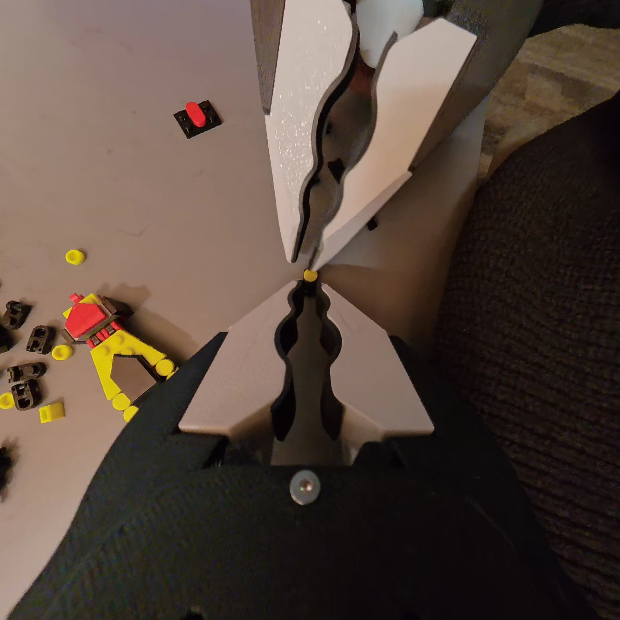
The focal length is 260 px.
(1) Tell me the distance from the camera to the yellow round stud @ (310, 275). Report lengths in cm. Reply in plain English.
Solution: Approximately 14.8 cm.
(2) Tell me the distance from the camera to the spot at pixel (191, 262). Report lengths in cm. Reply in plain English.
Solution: Approximately 15.2 cm.
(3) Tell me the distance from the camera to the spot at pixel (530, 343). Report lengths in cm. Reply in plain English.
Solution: Approximately 10.6 cm.
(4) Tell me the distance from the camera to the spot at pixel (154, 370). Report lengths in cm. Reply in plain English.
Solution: Approximately 12.8 cm.
